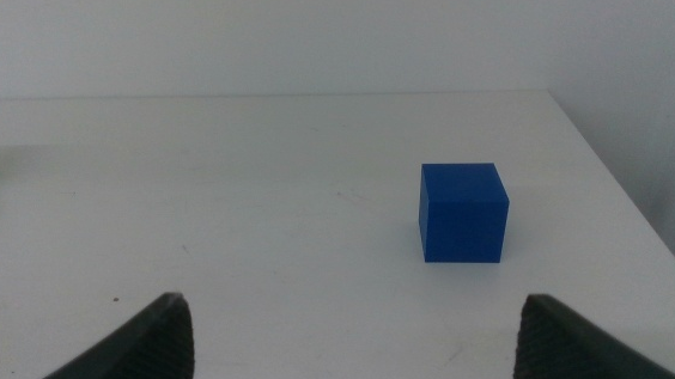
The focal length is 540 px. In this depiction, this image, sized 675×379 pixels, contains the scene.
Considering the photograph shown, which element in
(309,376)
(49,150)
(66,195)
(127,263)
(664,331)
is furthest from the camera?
(49,150)

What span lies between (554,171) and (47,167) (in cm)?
46.0

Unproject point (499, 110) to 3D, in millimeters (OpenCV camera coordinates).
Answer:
(174, -85, 586)

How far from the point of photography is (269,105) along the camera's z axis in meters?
0.610

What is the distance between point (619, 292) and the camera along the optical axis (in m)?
0.352

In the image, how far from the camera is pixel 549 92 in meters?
0.629

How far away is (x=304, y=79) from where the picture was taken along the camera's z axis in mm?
627

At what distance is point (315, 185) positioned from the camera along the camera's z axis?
0.465 meters

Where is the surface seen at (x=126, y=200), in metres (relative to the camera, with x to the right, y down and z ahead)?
(-0.177, 0.009, 0.453)

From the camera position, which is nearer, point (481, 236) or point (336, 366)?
point (336, 366)

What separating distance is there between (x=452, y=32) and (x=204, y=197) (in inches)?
12.96

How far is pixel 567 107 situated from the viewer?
2.090ft

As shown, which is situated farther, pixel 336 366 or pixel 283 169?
pixel 283 169

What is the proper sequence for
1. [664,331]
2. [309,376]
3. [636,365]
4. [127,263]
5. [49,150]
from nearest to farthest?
1. [636,365]
2. [309,376]
3. [664,331]
4. [127,263]
5. [49,150]

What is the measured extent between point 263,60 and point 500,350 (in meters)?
0.425

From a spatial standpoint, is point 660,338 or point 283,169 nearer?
point 660,338

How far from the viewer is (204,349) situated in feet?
1.045

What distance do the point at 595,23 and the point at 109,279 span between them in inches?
21.17

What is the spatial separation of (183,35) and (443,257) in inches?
15.82

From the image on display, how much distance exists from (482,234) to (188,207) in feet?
0.763

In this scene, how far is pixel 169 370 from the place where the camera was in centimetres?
10.1

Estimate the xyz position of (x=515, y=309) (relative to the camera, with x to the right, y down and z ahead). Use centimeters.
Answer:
(11.1, 7.4, 34.1)

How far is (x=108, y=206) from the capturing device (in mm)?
445
